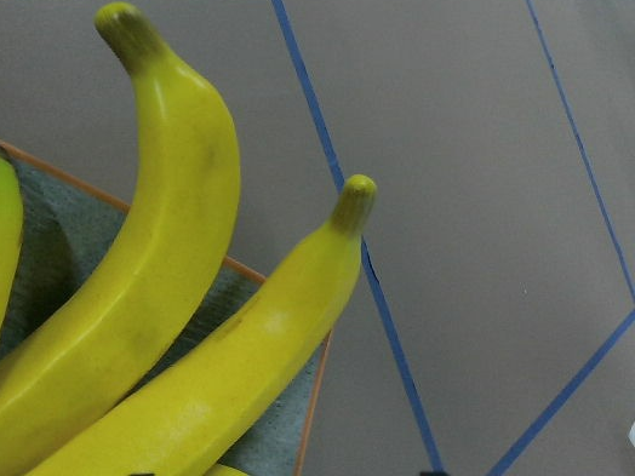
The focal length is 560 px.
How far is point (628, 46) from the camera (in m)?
0.821
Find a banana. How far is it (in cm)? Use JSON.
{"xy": [81, 361], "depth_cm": 18.7}
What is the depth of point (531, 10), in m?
0.653
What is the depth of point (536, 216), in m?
0.550
